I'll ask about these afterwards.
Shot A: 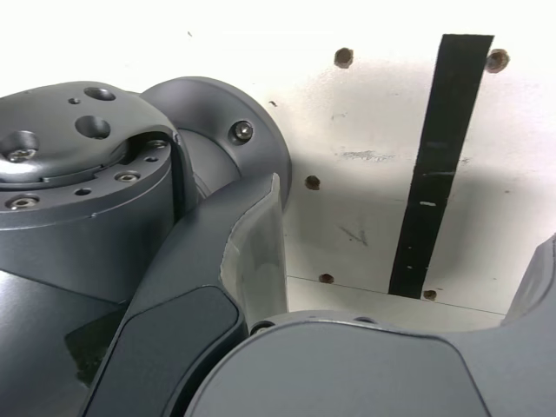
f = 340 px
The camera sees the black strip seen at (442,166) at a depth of 170 mm.
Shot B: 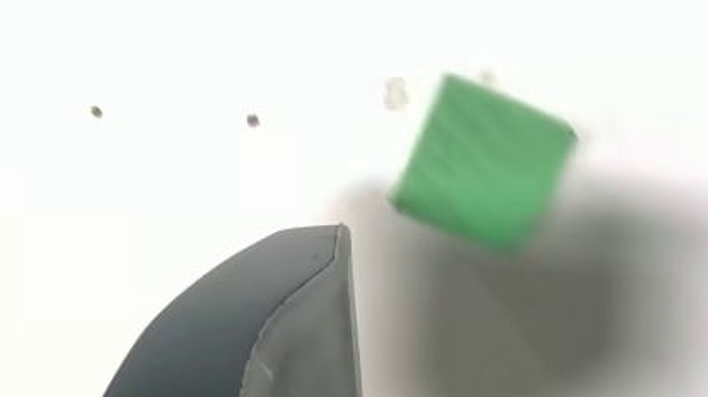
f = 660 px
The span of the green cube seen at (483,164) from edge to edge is 41 mm.
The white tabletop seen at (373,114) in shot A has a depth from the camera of 166 mm.
